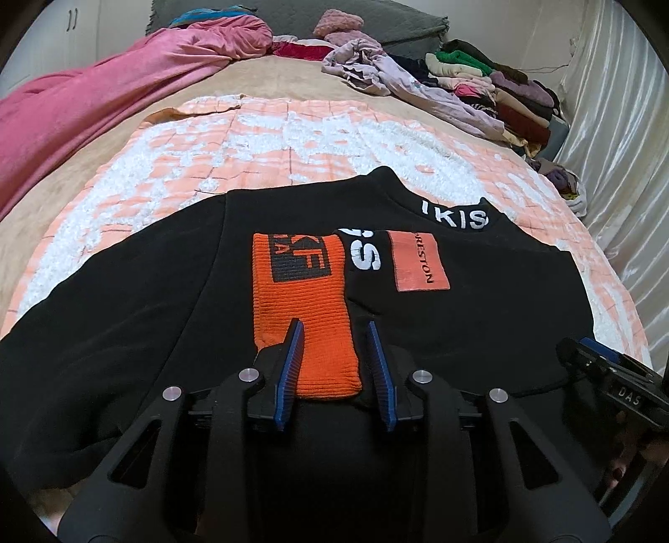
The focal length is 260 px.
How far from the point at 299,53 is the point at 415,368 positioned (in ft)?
5.25

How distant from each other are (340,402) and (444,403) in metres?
0.05

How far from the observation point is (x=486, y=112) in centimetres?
115.2

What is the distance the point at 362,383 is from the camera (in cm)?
10.3

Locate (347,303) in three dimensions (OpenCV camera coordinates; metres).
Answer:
(0.007, 0.019, 0.129)

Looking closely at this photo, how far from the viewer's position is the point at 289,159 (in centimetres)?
24.7

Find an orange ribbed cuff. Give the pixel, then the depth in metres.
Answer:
[309,308], 0.122 metres

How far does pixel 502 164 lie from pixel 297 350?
61.8cm

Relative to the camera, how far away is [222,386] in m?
0.07

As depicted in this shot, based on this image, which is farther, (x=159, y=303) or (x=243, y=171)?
(x=243, y=171)

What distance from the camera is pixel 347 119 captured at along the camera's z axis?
0.37m

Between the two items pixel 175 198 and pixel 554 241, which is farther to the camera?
pixel 554 241

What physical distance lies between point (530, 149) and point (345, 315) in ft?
6.53

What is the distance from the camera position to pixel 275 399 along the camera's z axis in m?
0.07

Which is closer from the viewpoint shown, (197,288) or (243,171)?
(197,288)

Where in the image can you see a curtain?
[618,125]

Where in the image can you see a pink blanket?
(103,95)

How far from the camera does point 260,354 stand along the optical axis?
8.9cm

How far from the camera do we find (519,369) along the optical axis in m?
0.13

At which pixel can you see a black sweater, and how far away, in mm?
(147, 300), 101 mm

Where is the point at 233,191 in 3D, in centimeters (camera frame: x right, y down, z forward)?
(-6.9, -5.2, 16.3)
